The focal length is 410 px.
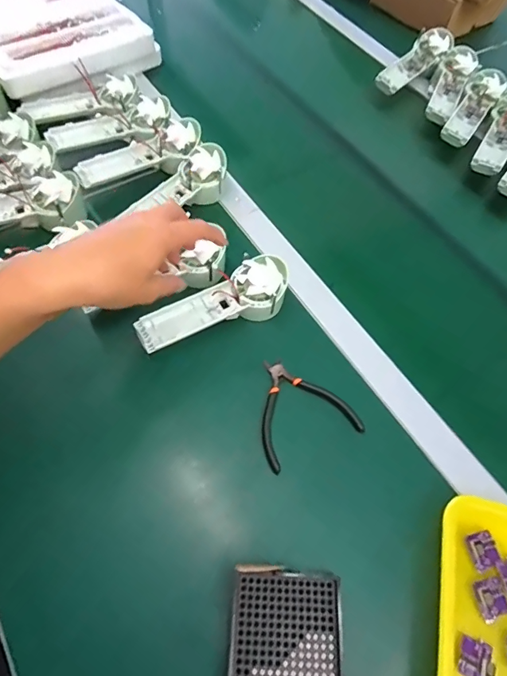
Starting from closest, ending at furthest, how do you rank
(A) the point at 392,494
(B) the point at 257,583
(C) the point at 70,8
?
(B) the point at 257,583 < (A) the point at 392,494 < (C) the point at 70,8

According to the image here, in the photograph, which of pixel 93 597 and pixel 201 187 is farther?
pixel 201 187

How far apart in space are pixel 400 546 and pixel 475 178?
542 millimetres

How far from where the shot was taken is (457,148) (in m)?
0.64

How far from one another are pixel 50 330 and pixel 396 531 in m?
0.43

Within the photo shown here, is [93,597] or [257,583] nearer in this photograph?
[257,583]

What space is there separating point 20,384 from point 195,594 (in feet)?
1.01

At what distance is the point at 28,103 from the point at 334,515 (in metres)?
0.70

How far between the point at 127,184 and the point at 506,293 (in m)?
0.51

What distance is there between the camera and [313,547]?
0.47m

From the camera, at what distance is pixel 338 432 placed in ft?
1.67

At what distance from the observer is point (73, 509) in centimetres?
47.5

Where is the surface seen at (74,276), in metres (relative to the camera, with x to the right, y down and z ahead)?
(-0.132, -0.045, 0.302)

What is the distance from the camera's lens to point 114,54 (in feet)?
2.05

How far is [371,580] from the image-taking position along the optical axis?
0.42 metres

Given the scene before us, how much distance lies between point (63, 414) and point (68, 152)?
1.159 ft

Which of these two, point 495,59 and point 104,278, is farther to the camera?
point 495,59

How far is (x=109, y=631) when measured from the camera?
448 millimetres

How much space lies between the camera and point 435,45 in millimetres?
693

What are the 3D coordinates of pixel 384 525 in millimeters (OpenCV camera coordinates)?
(142, 203, 443)

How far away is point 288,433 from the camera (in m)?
0.53

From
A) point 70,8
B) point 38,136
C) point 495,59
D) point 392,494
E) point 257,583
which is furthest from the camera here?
point 495,59

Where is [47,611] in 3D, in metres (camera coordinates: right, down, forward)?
(-0.221, 0.294, 0.441)
